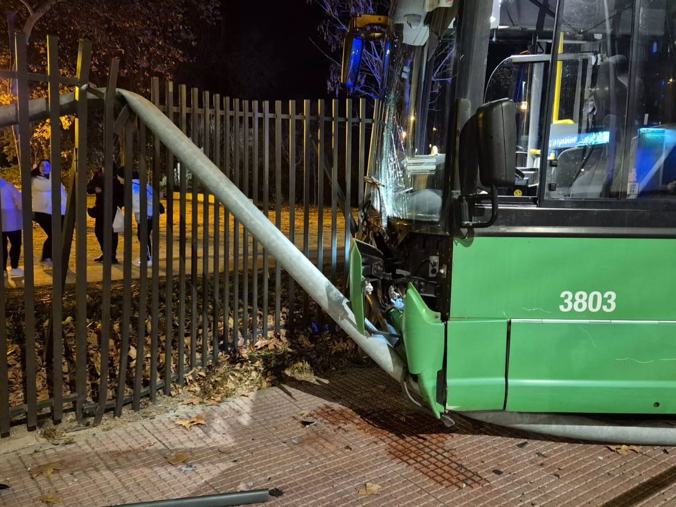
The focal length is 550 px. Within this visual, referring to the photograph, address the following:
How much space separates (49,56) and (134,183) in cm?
628

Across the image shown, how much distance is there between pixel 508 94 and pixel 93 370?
4.20 m

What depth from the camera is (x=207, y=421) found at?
4425 millimetres

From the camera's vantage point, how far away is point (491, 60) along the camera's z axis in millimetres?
3458

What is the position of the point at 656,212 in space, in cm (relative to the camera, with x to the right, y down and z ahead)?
(202, -26, 339)

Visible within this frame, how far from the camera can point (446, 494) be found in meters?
3.38

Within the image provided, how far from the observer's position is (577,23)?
10.9 ft

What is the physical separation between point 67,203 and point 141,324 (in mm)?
1142

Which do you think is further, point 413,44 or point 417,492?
point 413,44

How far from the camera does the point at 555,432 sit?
3.72 meters

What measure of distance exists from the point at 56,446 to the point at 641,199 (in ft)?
14.1

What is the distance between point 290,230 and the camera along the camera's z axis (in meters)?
5.94

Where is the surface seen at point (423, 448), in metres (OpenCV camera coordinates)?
(0.62, 1.41, 3.96)

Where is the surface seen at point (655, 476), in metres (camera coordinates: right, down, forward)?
(2.08, 1.46, 3.49)

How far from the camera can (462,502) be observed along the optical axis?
129 inches

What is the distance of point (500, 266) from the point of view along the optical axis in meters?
3.42

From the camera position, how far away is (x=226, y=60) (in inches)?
1111

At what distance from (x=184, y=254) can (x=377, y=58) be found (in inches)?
545

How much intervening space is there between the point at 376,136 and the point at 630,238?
2.23 m

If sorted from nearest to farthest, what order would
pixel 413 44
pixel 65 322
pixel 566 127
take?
pixel 566 127
pixel 413 44
pixel 65 322

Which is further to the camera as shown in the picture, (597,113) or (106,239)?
(106,239)

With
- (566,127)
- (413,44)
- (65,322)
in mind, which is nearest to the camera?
(566,127)

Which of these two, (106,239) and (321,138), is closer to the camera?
(106,239)
